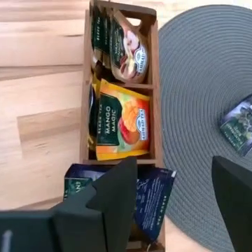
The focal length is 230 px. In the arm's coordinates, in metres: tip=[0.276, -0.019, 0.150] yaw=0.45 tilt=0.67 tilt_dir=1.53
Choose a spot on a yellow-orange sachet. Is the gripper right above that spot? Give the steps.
Yellow-orange sachet: at (121, 120)
Spot straight below the gripper: (115, 175)
Offset right in the picture ≈ -0.008 m, ignoring height (the point only appears right of the landing spot because of the viewpoint)
Offset up in the picture ≈ 0.048 m
Picture right, in the arm's axes = (cos(yaw), sin(yaw)) = (cos(0.45), sin(0.45)) = (0.900, 0.435)
Picture up, in the arm's axes = (-sin(yaw), cos(yaw)) = (-0.435, 0.900)
Move = offset right × picture right + offset up × picture up = -0.008 × (0.900, 0.435) + 0.048 × (-0.435, 0.900) = (-0.028, 0.040) m
Goal = tip + move = (0.276, -0.019) + (-0.028, 0.040) = (0.248, 0.021) m
Length of the move = √((-0.028)² + 0.040²) = 0.049 m
Lined up (within 0.02 m)? 0.049 ≥ 0.02, so no
